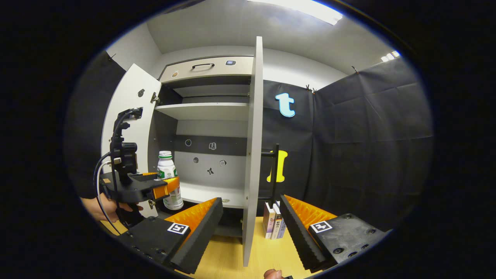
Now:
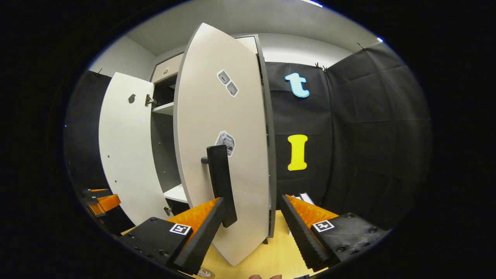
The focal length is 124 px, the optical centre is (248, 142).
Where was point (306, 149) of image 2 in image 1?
[285, 164]
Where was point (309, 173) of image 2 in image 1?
[286, 185]
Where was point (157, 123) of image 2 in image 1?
[156, 121]
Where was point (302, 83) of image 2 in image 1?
[290, 103]
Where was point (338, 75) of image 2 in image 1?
[325, 98]
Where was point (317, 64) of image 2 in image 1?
[307, 86]
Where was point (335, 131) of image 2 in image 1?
[314, 150]
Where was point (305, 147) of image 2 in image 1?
[284, 162]
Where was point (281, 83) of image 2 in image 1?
[270, 102]
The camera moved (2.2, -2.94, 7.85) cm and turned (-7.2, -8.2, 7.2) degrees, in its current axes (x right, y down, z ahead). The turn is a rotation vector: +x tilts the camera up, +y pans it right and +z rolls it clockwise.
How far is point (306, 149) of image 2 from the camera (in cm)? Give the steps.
In image 1: (285, 164)
Lens distortion: small
Without the rotation = (285, 164) rotated by (7.2, 8.2, -7.2) degrees = (306, 143)
Disparity in y = 143 - 149 = -6 px, too small to triangulate
Estimated depth: about 92.3 cm
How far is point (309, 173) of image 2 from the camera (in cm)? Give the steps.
In image 1: (286, 185)
Lens distortion: too large to triangulate
Estimated depth: about 93.0 cm
